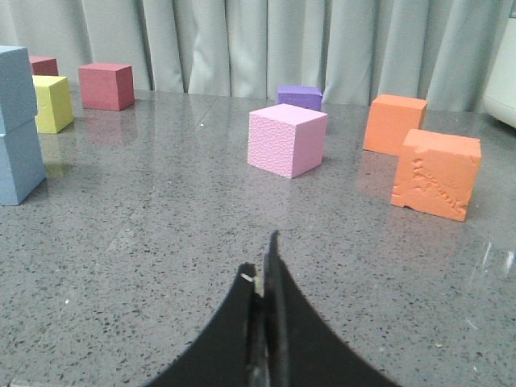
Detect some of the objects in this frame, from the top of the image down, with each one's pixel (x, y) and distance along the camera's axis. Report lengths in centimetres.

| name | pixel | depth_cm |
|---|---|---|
| pink cube | [40, 65] | 63.2 |
| pink cube | [106, 86] | 59.8 |
| purple cube | [300, 96] | 52.8 |
| blue cube | [18, 98] | 32.9 |
| yellow cube | [54, 102] | 49.3 |
| orange cube | [391, 117] | 48.2 |
| pink cube | [286, 140] | 40.1 |
| blue cube | [22, 167] | 33.8 |
| orange cube | [436, 174] | 34.3 |

